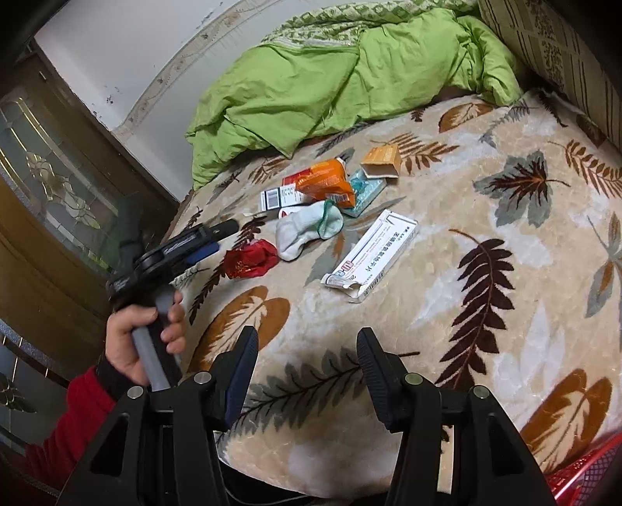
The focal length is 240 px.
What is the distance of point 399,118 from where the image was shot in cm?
42.9

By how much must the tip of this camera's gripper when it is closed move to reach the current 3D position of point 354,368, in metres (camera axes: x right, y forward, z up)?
(0.041, 0.066, -0.051)

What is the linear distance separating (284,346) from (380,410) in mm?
181

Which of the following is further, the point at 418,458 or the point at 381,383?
the point at 381,383

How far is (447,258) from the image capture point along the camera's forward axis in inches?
8.19

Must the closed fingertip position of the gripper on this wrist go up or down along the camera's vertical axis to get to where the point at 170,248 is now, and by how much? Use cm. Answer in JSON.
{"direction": "up", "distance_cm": 5.5}

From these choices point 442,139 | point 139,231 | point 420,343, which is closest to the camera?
point 420,343

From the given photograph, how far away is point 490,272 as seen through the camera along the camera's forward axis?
0.173 m

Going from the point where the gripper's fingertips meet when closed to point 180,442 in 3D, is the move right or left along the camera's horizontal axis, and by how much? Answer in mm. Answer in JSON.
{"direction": "left", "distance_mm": 37}

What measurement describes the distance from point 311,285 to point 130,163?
1.199 meters

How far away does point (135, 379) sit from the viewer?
0.186m

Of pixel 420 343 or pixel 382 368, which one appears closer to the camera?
pixel 382 368

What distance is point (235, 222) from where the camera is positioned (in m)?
0.280

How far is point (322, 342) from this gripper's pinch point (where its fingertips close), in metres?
0.106

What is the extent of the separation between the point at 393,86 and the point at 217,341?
0.617 m

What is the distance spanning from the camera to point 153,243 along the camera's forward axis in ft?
3.244

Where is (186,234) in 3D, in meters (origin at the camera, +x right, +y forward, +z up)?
(-0.117, 0.210, 0.033)

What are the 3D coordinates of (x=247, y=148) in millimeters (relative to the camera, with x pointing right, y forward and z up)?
(-158, 564, 319)

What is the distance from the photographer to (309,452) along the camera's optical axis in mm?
167

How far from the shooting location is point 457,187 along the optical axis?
248mm

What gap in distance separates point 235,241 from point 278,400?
304 millimetres

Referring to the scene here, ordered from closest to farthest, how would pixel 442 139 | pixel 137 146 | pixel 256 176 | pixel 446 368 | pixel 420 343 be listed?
1. pixel 446 368
2. pixel 420 343
3. pixel 442 139
4. pixel 256 176
5. pixel 137 146

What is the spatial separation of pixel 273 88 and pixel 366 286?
0.527 meters

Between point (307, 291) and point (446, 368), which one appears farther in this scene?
point (307, 291)

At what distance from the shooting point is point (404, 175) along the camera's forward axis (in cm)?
31.1

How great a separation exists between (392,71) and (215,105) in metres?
0.475

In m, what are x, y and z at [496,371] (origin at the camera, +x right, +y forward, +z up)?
(0.145, 0.126, -0.078)
